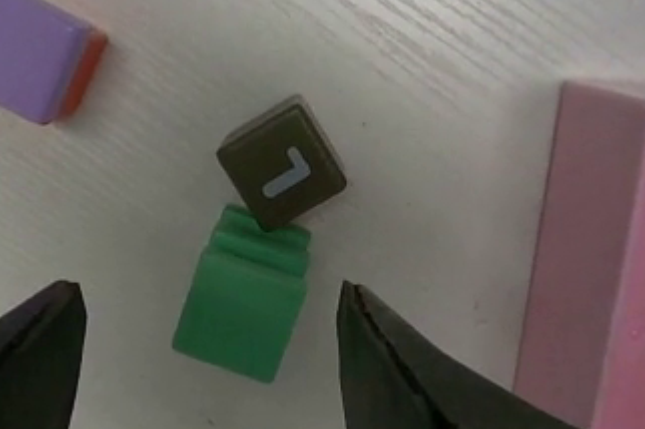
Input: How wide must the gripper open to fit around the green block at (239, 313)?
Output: About 1.2in
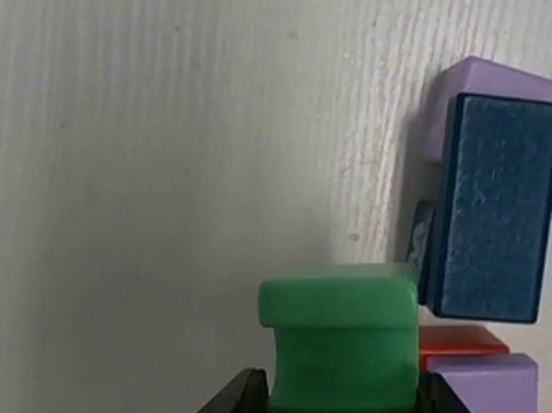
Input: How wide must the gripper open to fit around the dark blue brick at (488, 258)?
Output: About 1.2in
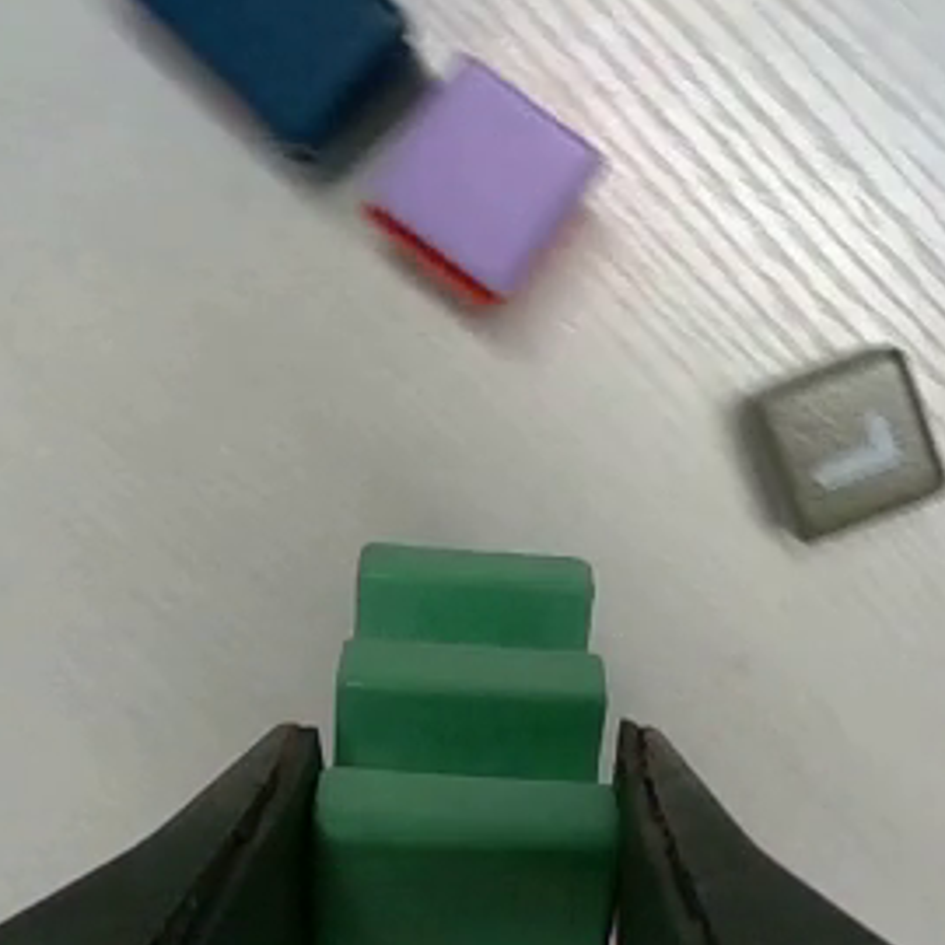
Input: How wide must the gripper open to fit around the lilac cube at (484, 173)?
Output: About 1.2in
